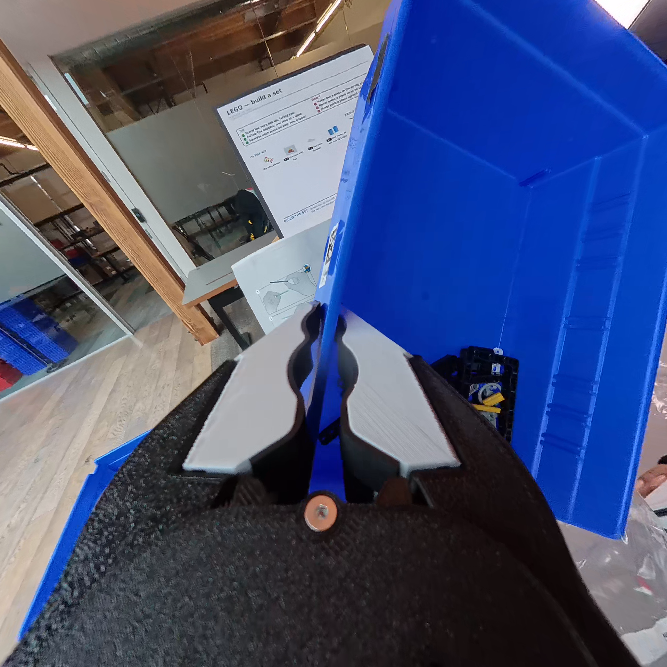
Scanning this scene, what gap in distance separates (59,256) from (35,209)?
2.485 ft

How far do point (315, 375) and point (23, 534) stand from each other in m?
2.53

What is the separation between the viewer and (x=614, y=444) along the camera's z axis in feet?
0.58

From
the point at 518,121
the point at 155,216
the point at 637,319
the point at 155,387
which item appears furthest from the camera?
the point at 155,216

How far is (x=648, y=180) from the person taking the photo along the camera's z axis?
183 mm

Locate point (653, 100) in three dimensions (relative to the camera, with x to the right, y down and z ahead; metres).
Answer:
(0.195, -0.142, 0.170)

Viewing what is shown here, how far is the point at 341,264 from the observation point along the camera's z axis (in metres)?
0.11

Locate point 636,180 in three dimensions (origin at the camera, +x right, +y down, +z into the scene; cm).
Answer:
(20.4, -10.3, 18.8)

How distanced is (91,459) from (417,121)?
259.1 centimetres

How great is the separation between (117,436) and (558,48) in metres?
2.61

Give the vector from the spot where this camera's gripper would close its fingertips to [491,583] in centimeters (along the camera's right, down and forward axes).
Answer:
(2.4, 5.3, -10.9)

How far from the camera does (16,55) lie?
2.30 metres

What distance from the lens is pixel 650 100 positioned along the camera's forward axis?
171 mm

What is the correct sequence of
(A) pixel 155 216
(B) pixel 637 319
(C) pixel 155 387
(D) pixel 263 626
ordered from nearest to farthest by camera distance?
(D) pixel 263 626 < (B) pixel 637 319 < (C) pixel 155 387 < (A) pixel 155 216

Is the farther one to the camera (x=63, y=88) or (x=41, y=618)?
(x=63, y=88)

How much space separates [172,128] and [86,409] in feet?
9.33

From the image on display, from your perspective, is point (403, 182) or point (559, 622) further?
point (403, 182)

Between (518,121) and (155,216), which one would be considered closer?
(518,121)

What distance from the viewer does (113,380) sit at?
2.72 m

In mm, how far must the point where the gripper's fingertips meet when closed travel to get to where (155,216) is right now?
3789

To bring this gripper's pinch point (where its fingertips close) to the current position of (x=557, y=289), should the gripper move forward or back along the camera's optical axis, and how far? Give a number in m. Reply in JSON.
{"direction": "forward", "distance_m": 0.065}

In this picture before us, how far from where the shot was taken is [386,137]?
0.20m

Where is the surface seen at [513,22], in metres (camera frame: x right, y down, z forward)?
(0.097, -0.168, 0.151)

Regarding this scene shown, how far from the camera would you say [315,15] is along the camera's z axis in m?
3.62

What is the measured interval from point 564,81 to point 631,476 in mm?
244

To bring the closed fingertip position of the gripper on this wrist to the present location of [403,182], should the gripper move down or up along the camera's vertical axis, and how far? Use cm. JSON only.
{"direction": "up", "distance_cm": 9.8}

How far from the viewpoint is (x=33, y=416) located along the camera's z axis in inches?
108.18
